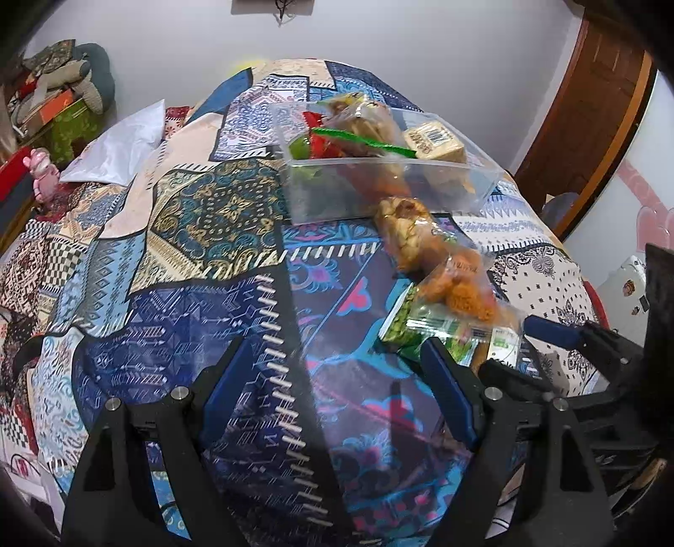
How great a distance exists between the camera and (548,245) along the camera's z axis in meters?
0.284

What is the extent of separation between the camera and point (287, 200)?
0.790ft

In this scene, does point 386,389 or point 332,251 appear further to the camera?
point 332,251

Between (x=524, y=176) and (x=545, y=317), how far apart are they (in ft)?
7.107

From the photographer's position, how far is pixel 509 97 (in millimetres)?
1241

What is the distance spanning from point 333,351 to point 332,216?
0.429ft

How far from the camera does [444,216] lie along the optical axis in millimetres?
286

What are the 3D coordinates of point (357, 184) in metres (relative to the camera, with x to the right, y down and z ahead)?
(0.017, -0.077, 0.218)

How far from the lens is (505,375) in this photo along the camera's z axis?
0.110 metres

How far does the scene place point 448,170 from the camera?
0.756 ft

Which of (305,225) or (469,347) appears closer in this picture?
(469,347)

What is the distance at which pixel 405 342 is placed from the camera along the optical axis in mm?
159

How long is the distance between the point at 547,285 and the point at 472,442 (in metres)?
0.284

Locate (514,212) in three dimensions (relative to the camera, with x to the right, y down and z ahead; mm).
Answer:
(272, -91, 324)

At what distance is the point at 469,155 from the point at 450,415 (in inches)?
12.88

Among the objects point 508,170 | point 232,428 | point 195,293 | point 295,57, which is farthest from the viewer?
point 508,170

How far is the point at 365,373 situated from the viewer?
0.160 metres
